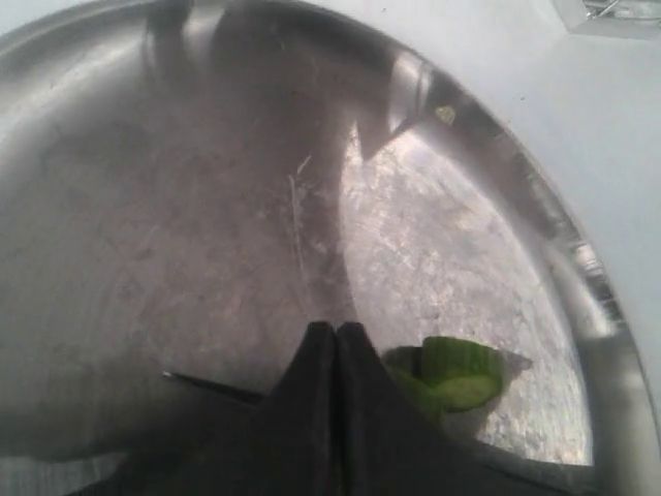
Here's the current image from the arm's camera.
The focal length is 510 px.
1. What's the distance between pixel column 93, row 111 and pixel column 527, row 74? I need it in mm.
235
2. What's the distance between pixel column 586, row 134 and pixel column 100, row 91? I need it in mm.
265
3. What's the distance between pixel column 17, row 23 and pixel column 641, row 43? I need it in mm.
459
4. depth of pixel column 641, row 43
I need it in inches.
16.7
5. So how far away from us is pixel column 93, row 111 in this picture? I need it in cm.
13.8
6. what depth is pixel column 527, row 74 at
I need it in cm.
28.6
